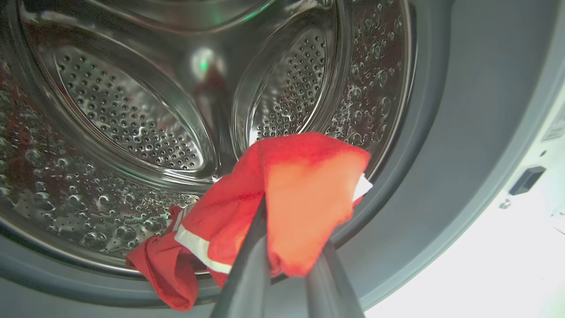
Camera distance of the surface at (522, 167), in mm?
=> 138 millimetres.
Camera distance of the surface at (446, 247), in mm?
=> 177 millimetres.
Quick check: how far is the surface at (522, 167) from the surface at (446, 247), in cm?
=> 8.2 centimetres.
